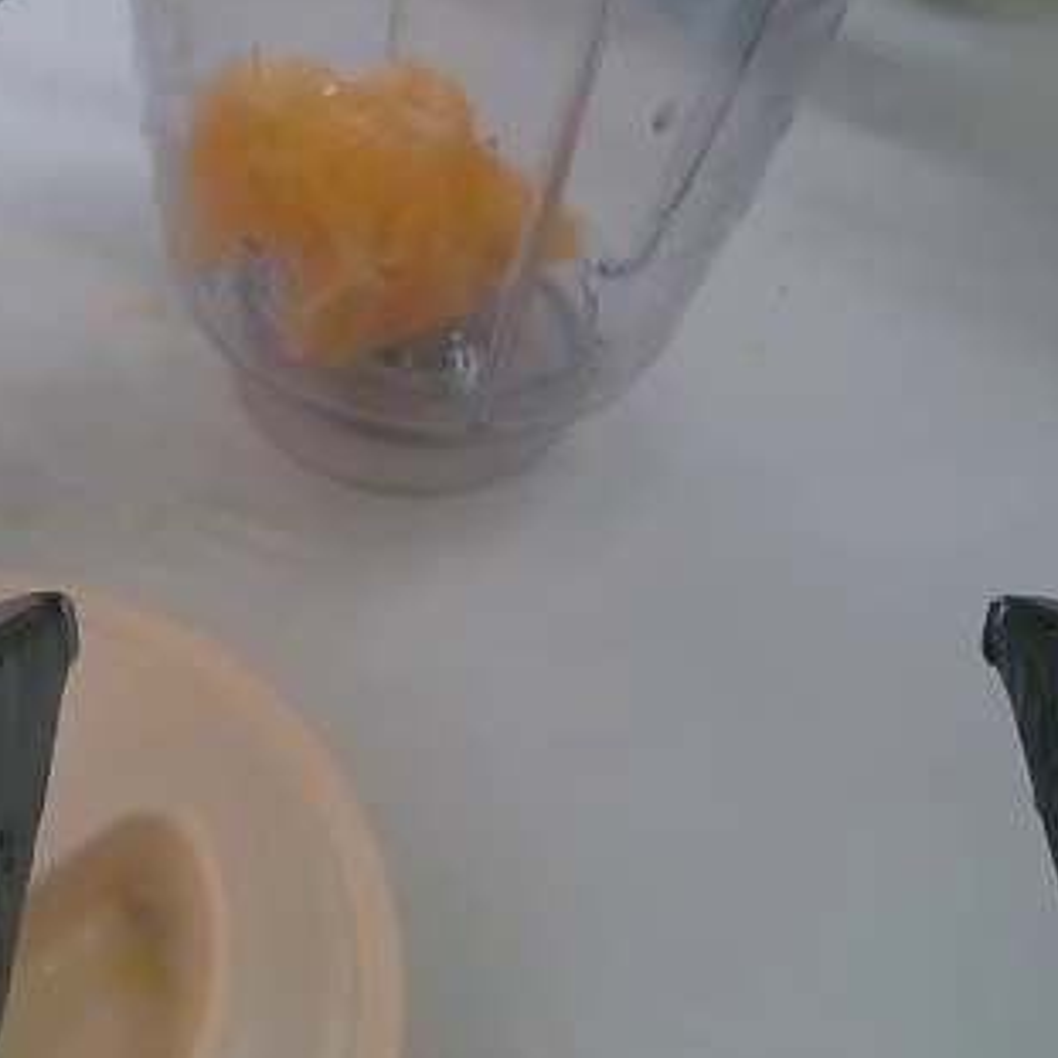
Question: How far into the scene is the segments seen at x=362, y=202, counting from the camera, in millimetres? Write numbers in words.
Answer: one hundred ninety-eight millimetres

Question: Could you tell me the width of the segments seen at x=362, y=202, in millimetres? Write numbers in words.
Answer: fifty-two millimetres

